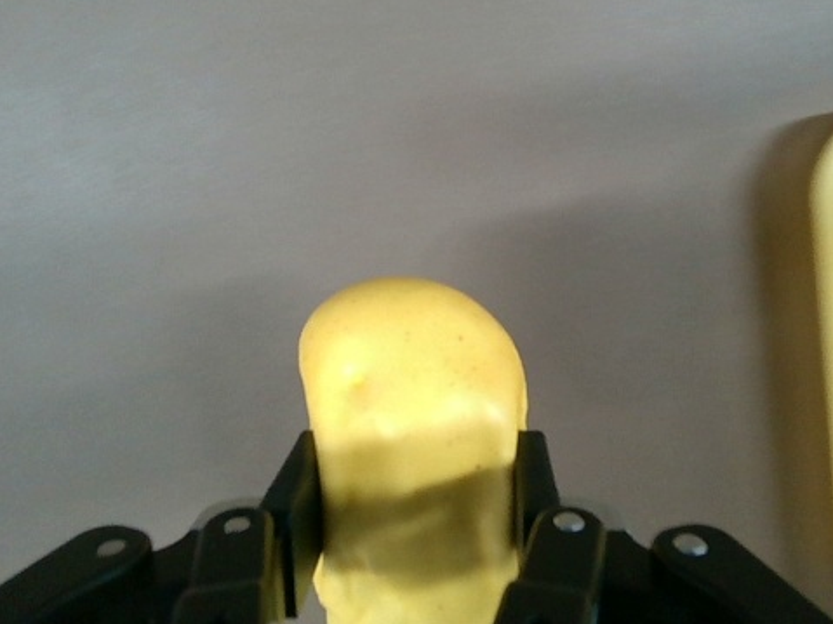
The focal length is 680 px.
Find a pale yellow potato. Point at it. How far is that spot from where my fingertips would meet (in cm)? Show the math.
Where the fingertips would meet: pixel (422, 496), depth ≈ 16.4 cm
Pale yellow potato: pixel (411, 372), depth ≈ 14.3 cm
Forward = object depth - fingertip depth = 14.3 - 16.4 = -2.1 cm
Right of the fingertips ≈ -0.1 cm
Down from the fingertips ≈ -3.5 cm
Total distance = sqrt(forward^2 + right^2 + down^2) = sqrt((-2.1)^2 + (-0.1)^2 + (-3.5)^2) = 4.1 cm
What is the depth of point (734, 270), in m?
0.289
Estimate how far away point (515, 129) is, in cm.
27.4
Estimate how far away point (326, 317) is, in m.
0.152
